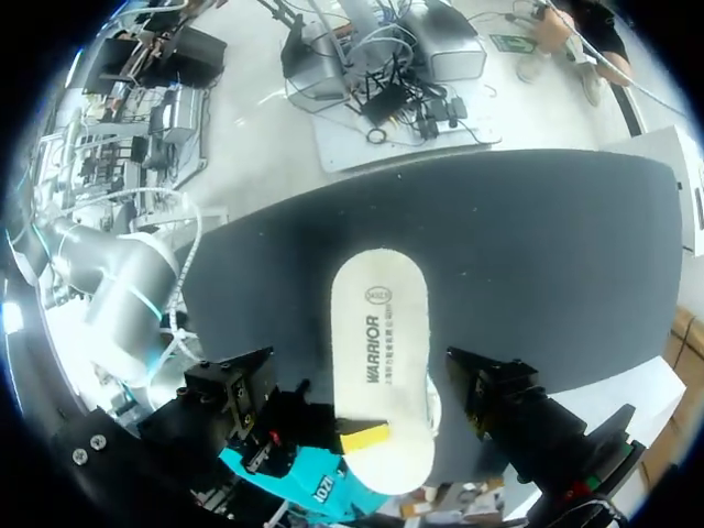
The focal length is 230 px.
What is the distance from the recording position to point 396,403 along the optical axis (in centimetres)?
15.1

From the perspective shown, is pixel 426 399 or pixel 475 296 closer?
pixel 426 399

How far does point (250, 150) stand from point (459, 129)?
1127mm

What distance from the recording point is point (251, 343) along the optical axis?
0.422 metres

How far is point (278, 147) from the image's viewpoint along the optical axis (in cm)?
106.8

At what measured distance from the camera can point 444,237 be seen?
0.259 meters

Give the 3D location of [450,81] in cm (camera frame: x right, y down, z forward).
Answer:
(37.6, -77.7, 66.3)

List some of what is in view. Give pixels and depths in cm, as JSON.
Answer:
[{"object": "insole", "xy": [381, 340], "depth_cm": 15.1}]

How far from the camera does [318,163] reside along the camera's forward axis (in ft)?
3.281

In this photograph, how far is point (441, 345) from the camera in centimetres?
29.2

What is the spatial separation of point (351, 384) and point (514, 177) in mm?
275

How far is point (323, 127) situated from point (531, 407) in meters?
1.109

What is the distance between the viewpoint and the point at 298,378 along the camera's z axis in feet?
1.314

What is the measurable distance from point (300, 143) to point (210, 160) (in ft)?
2.660

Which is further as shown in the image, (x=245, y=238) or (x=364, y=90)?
(x=364, y=90)

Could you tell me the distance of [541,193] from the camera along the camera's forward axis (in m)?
0.203

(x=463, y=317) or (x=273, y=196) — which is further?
(x=273, y=196)

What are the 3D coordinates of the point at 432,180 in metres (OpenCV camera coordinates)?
(0.086, -0.105, 0.248)
